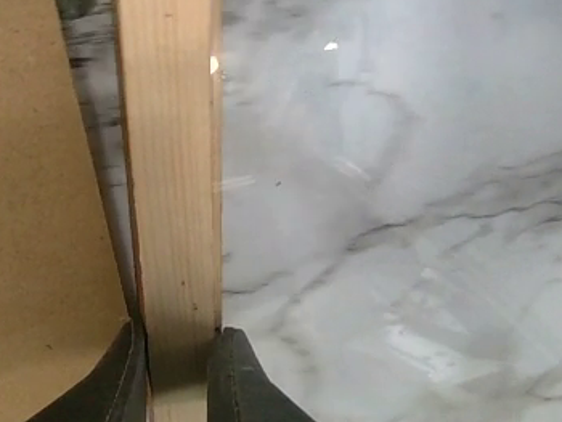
Between point (x=65, y=127) and point (x=553, y=153), which is at greater depth? Use a full sentence.
In terms of distance to the camera, between point (x=65, y=127) and point (x=553, y=153) the larger belongs to point (x=553, y=153).
How far is point (x=111, y=310) from me, looking through this camera in cm? Roughly is fine. Use a full sentence.
Point (x=111, y=310) has a depth from the camera of 14 cm.
How far is point (x=65, y=127) away from point (x=111, y=310) in cm? Roughly is fine. Use a full sentence.
The direct distance between point (x=65, y=127) and point (x=111, y=310) works out to 5 cm.
From the camera's point of view, which is nearer: point (x=463, y=142) or point (x=278, y=87)? Use a full sentence.
Comparing point (x=463, y=142) and point (x=278, y=87), the smaller distance from the camera belongs to point (x=278, y=87).
Work out how far point (x=513, y=18) is from point (x=553, y=153). Report lengths in cm. Roughly is fine. Use a full sentence.
The vector from point (x=513, y=18) to point (x=553, y=153) has a length of 4 cm.
What depth would a depth sensor at the camera report for point (x=238, y=167) in cm? Roughly is fine. Use a full sentence.
The range from the camera to point (x=238, y=167) is 14 cm.
